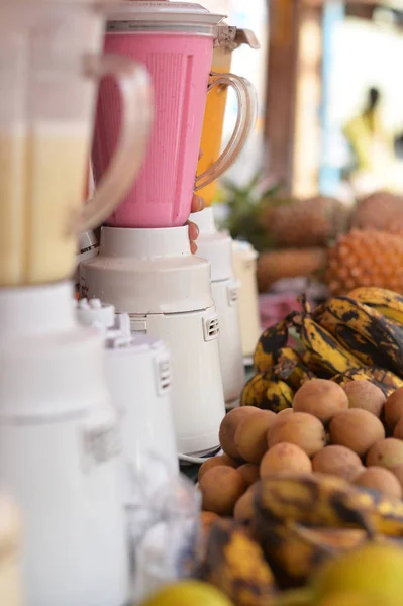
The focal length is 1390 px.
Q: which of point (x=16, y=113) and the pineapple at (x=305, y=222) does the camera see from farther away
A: pineapple at (x=305, y=222)
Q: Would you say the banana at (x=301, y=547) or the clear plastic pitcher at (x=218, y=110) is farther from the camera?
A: clear plastic pitcher
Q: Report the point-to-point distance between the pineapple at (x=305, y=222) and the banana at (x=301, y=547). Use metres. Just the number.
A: 1.219
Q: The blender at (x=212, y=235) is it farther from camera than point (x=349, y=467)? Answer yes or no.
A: Yes
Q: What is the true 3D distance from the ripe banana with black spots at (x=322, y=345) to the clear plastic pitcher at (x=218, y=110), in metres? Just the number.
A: 0.283
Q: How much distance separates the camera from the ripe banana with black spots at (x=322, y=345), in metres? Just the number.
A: 1.307
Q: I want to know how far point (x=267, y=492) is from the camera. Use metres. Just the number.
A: 0.946
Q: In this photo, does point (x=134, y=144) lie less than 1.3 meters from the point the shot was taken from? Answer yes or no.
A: Yes
